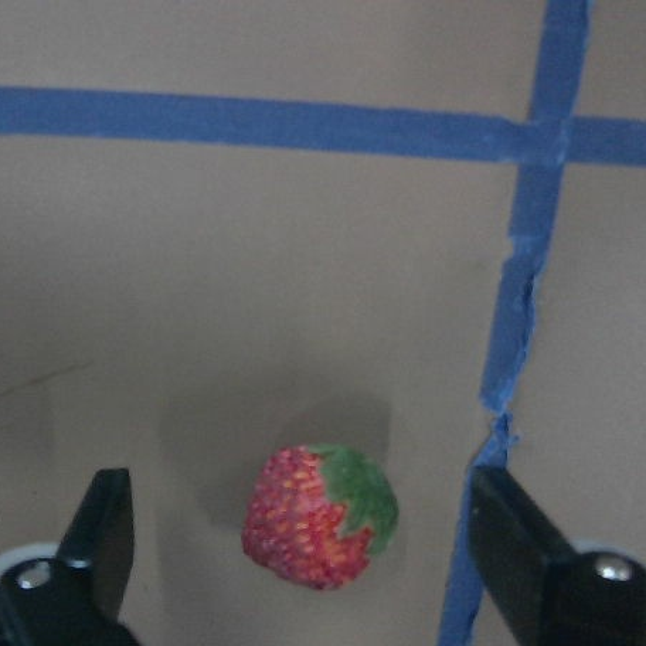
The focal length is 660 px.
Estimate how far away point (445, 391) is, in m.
0.158
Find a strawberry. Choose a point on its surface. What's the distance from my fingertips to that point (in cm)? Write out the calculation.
Where the fingertips would meet: at (299, 498), depth ≈ 15.9 cm
Strawberry: at (323, 506), depth ≈ 13.8 cm
Forward = object depth − fingertip depth = 13.8 − 15.9 = -2.1 cm
Right of the fingertips ≈ 0.3 cm
Down from the fingertips ≈ -0.4 cm
Straight-line distance = √(forward² + right² + down²) = √((-2.1)² + 0.3² + (-0.4)²) = 2.2 cm
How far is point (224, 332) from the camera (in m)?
0.155
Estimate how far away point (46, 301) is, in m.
0.155
